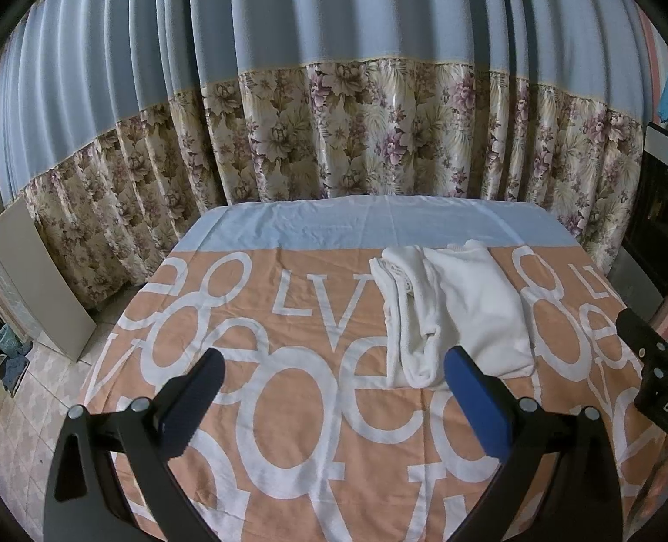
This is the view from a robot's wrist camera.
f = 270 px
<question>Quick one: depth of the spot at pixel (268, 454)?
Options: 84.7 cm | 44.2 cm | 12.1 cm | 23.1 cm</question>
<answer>23.1 cm</answer>
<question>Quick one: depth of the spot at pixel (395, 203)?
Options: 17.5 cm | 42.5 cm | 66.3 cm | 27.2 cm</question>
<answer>66.3 cm</answer>
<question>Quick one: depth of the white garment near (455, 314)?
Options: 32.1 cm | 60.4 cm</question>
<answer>32.1 cm</answer>
